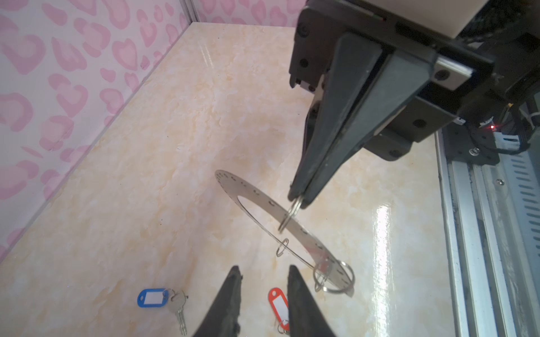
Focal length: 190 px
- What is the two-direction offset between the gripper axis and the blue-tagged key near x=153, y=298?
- The in-plane displacement from the gripper axis to the blue-tagged key near x=153, y=298 amounts to 16.1 cm left and 20.2 cm down.
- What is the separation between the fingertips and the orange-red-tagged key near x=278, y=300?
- The fingertips are 21.3 cm from the orange-red-tagged key near x=278, y=300.
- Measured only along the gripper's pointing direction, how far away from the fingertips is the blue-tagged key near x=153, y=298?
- Approximately 11.2 cm.
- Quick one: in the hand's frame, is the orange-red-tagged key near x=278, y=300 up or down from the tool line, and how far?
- The up/down offset of the orange-red-tagged key near x=278, y=300 from the tool axis, in the gripper frame, is 18.7 cm down.
